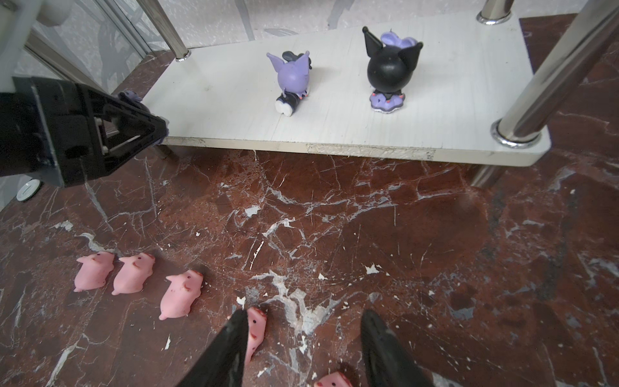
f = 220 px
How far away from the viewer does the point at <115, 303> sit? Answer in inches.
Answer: 10.6in.
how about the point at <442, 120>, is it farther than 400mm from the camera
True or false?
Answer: false
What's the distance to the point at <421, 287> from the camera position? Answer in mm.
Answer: Estimated at 196mm.
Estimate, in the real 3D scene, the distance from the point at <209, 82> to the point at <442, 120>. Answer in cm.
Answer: I'd say 31.4cm.
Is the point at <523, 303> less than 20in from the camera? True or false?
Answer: true
